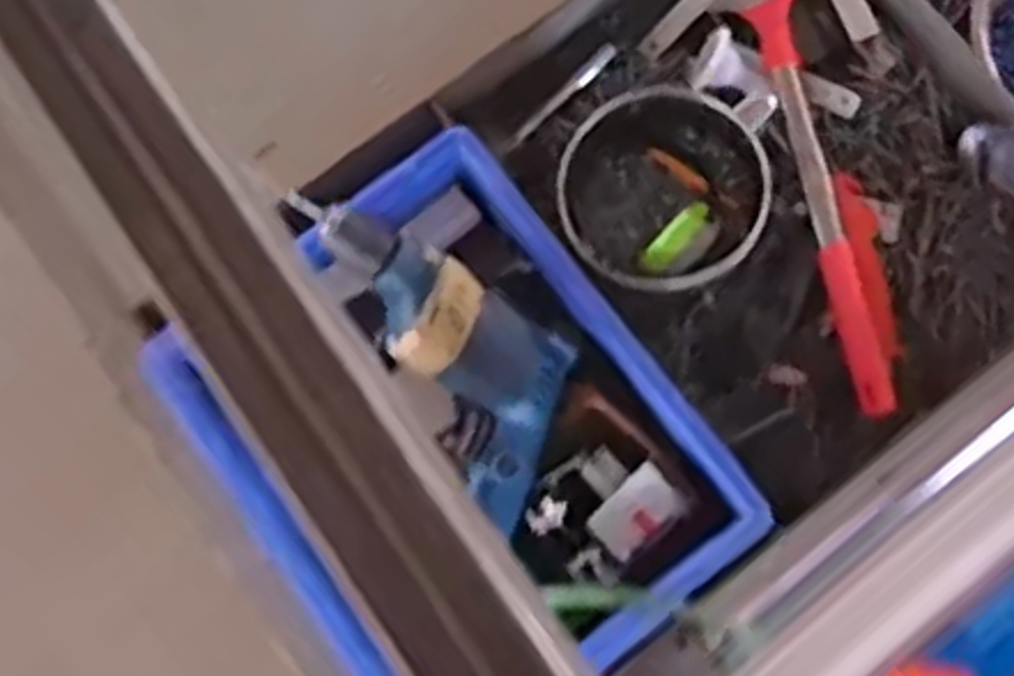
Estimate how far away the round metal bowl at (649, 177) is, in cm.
91.5
